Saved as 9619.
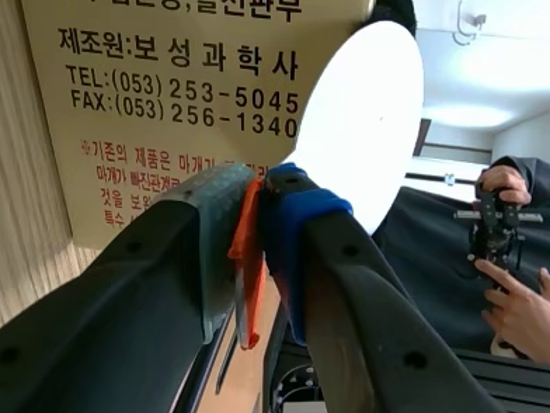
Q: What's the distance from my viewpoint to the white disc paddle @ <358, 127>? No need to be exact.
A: 16 cm
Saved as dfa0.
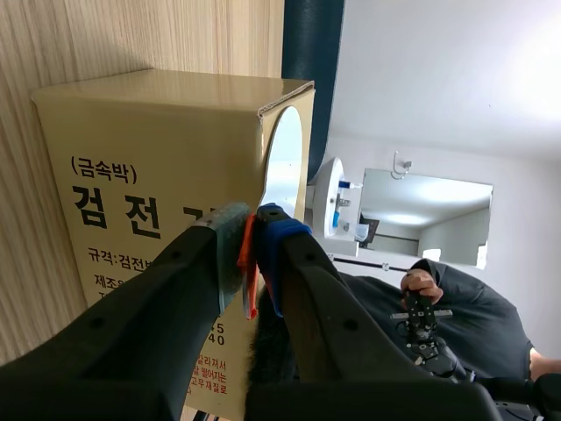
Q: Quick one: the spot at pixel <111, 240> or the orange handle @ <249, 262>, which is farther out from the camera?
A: the spot at pixel <111, 240>
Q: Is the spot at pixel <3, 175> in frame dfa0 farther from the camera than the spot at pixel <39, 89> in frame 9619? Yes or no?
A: no
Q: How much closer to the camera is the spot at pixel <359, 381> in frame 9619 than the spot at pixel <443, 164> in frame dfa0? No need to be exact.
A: 254 cm
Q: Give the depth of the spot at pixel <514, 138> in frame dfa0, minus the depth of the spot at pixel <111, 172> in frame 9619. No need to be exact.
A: 202 cm
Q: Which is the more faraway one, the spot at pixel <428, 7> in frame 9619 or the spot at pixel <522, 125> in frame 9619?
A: the spot at pixel <522, 125> in frame 9619
